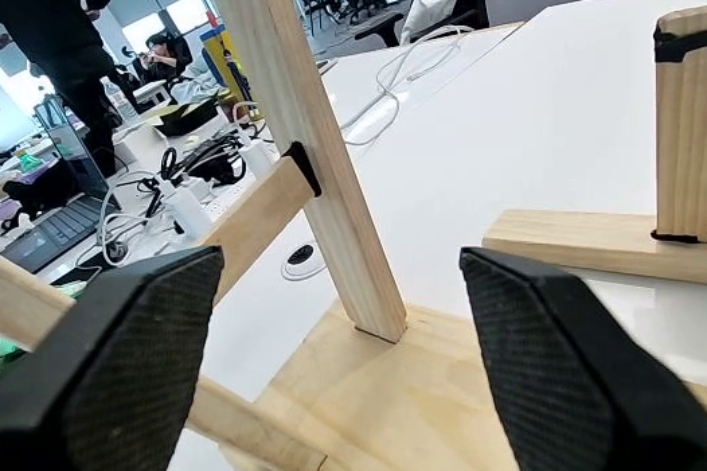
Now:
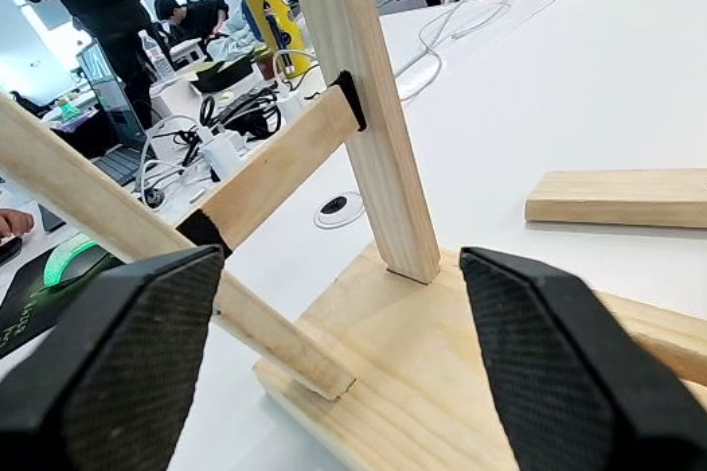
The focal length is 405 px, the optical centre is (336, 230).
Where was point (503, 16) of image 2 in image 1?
[453, 58]
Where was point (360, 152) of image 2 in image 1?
[318, 217]
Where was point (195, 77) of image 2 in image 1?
[159, 121]
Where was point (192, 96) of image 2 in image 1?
[157, 140]
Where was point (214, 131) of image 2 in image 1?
[177, 180]
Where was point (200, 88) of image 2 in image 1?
[165, 131]
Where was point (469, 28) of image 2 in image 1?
[423, 70]
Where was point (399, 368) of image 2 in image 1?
[371, 440]
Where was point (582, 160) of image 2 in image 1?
[536, 203]
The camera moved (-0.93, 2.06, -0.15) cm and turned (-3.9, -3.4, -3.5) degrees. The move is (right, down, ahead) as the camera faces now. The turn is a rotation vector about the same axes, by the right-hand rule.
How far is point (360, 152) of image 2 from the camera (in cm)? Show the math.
In image 1: (318, 217)
Lens distortion: small
With the camera's turn undone = (318, 217) rotated by (3.9, 3.4, 3.5) degrees = (344, 189)
Parallax in y = 189 - 152 = 37 px
Pixels from centre = 189 - 230 = -41 px
Depth = (focal length · move down - pixels from centre · move ahead) / parallax = (405 · 2.06 - (-41) · (-0.15)) / 37 = (834.3 - 6.15) / 37 = 828.15 / 37 = 22.4 cm
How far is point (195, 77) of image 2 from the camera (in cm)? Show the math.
In image 1: (159, 121)
Lens distortion: small
With the camera's turn undone = (159, 121) rotated by (3.9, 3.4, 3.5) degrees = (191, 84)
Parallax in y = 84 - 77 = 7 px, too small to triangulate
Depth ≈ 132.7 cm
